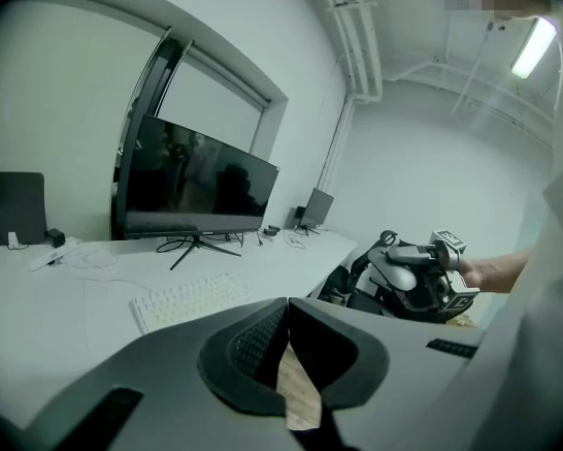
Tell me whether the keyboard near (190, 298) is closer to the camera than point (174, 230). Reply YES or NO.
YES
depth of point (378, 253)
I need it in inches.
10.7 in
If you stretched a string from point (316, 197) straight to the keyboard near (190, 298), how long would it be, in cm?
124.9 cm
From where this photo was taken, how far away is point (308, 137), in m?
1.355 m
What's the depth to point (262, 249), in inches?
35.2 in
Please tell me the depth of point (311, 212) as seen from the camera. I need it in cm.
146.6 cm
